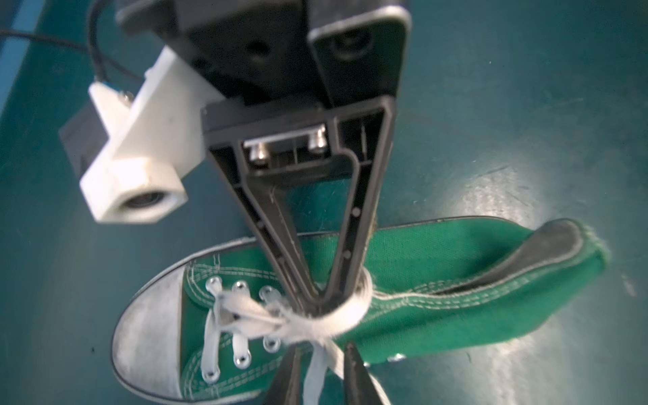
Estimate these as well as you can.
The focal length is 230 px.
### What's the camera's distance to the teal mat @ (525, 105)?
~16.9 centimeters.

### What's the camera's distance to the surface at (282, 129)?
~7.7 centimeters.

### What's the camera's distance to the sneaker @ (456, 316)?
~10.3 centimeters.

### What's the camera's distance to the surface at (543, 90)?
~16.9 centimeters.

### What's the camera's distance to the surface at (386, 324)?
~11.3 centimeters.

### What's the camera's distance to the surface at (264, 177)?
~8.5 centimeters.

